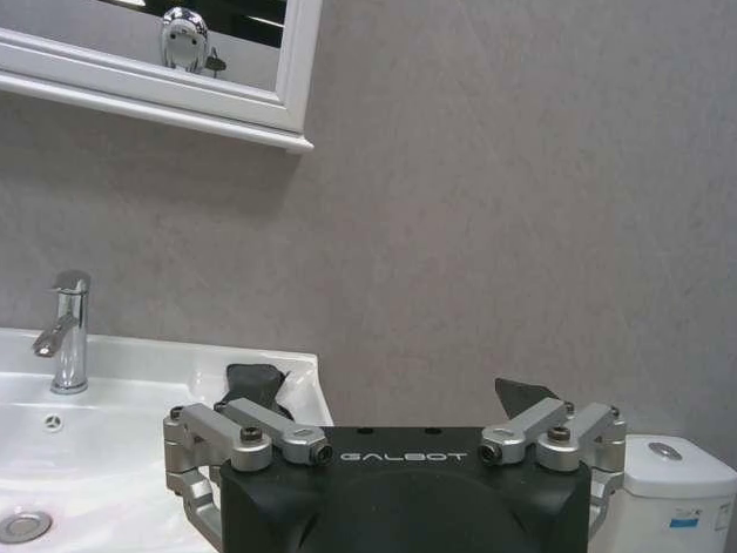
**depth check: the spot at [663, 285] vs the spot at [393, 71], which is farther
A: the spot at [663, 285]
B: the spot at [393, 71]**
A: the spot at [663, 285]

**depth check: the spot at [697, 94] vs the spot at [337, 83], which is farther
A: the spot at [697, 94]
B: the spot at [337, 83]**
A: the spot at [697, 94]

**depth check: the spot at [716, 490] vs the spot at [729, 378], which is farther
A: the spot at [716, 490]
B: the spot at [729, 378]**
B: the spot at [729, 378]

**Distance of the spot at [731, 459] from the lens?
A: 85.6 cm
B: 180.5 cm
C: 262.1 cm
D: 124.3 cm**
D: 124.3 cm

